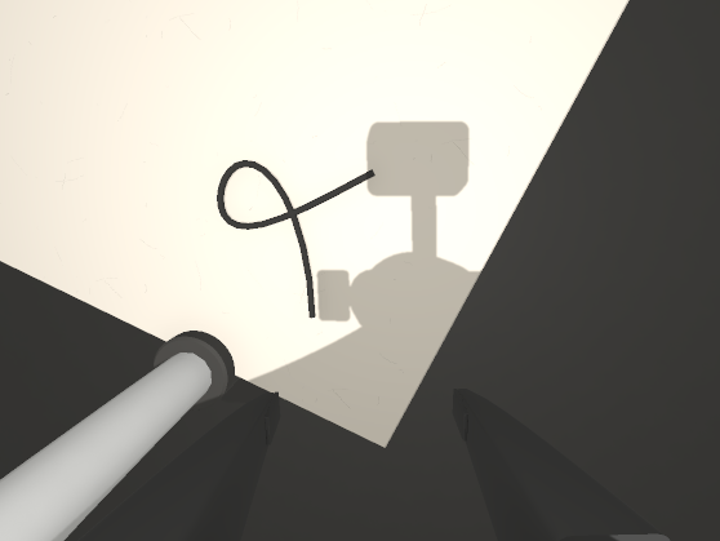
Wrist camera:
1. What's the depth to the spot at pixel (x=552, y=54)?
29.7 centimeters.
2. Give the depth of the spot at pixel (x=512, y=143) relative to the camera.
31.8 centimeters.
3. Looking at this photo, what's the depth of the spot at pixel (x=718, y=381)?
98.7 centimeters.
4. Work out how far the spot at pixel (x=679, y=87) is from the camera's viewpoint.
83.8 centimeters.
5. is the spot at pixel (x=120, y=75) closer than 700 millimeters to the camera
Yes.
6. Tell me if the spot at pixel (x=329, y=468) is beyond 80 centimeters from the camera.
Yes.
